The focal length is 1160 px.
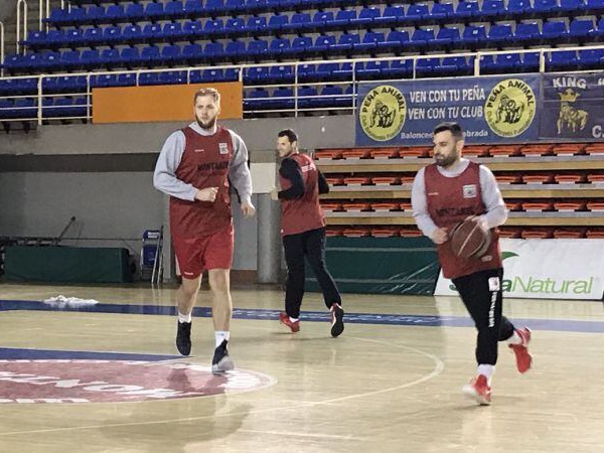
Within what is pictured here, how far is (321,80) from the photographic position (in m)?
22.1

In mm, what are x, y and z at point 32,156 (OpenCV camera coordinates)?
(-5726, -1488, 24807)

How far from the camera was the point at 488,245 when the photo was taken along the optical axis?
6.97m

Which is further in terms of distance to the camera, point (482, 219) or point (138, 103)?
point (138, 103)

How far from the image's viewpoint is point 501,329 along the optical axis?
7.36 metres

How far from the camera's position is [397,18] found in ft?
75.0

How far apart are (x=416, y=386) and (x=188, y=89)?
47.5ft

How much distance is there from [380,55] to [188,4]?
5.15m

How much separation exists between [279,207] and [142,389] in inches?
552

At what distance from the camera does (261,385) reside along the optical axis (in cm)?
753

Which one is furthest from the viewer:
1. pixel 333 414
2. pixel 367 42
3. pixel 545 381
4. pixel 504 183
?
pixel 367 42

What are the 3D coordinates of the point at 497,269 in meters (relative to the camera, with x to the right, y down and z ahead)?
(1.21, 0.26, 7.15)

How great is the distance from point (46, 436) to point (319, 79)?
16972 millimetres

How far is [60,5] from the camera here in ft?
90.6

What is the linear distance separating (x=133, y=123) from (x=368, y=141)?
4.81 metres

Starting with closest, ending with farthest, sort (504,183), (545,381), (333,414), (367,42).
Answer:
(333,414) < (545,381) < (504,183) < (367,42)

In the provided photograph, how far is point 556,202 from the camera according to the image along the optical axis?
18538 millimetres

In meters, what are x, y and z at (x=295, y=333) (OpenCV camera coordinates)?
(-0.06, 1.04, 11.21)

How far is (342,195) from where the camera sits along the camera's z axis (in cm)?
2021

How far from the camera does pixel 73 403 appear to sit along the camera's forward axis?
6687 mm

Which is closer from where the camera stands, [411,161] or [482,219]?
[482,219]

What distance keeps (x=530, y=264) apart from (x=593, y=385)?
10.4m

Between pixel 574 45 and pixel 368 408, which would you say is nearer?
pixel 368 408
